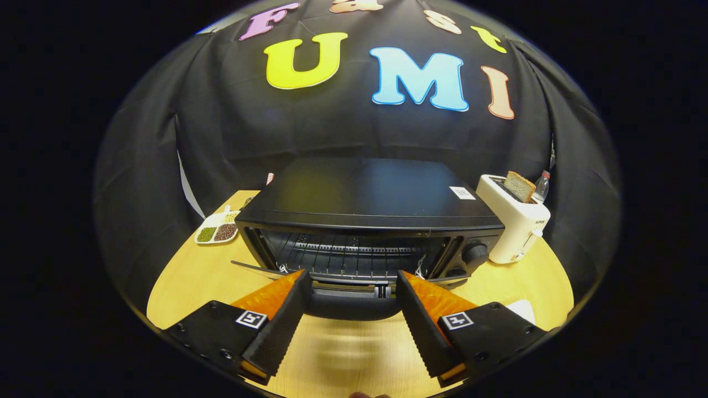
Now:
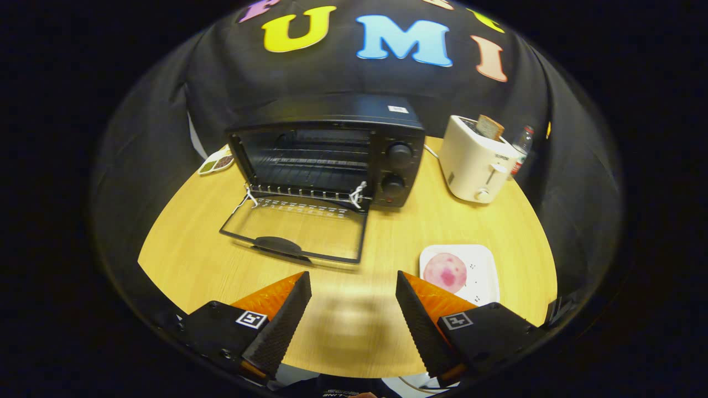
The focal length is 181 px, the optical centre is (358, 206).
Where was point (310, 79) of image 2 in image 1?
[319, 130]
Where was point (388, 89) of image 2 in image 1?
[405, 143]
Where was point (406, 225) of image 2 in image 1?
hidden
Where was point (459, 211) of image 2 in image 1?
[499, 275]
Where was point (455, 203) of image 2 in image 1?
[494, 268]
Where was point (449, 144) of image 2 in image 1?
hidden
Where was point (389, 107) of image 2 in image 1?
[453, 190]
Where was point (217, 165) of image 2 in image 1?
[218, 234]
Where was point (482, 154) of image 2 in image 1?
[524, 223]
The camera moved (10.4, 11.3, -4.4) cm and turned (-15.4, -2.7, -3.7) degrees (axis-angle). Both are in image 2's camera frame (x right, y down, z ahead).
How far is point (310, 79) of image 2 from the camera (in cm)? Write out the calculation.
Same point in image 1: (319, 130)
Lens distortion: too large to triangulate
Depth by eye ≈ 53.0 cm
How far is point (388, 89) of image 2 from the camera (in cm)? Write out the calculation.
Same point in image 1: (405, 143)
Lens distortion: too large to triangulate
Depth by eye ≈ 55.0 cm
